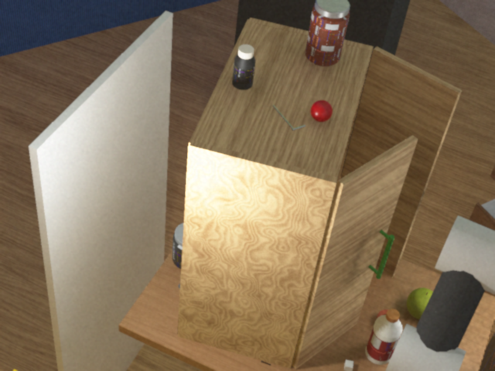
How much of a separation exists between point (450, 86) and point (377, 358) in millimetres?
669

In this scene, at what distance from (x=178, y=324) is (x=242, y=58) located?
688 mm

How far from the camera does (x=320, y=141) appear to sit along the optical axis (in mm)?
1565

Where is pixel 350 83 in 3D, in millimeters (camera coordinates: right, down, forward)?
(213, -211, 1698)

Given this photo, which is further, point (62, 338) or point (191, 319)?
point (62, 338)

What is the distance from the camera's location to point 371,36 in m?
3.053

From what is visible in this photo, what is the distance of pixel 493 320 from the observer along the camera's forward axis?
2.095 m

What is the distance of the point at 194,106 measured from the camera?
3766 mm

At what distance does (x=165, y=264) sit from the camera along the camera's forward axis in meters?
2.119

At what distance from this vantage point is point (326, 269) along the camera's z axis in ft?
5.521

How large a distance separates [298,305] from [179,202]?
1.633 metres

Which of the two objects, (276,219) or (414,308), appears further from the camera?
(414,308)

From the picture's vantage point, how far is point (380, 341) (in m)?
1.909

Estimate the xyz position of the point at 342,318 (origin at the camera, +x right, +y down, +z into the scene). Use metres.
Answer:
(0.223, 0.312, 1.941)

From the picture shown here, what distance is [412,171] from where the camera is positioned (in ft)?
6.265

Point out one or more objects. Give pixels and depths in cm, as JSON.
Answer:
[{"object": "ball", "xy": [321, 110], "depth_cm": 157.3}]

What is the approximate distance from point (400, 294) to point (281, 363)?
0.390 metres

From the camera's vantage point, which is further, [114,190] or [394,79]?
[114,190]
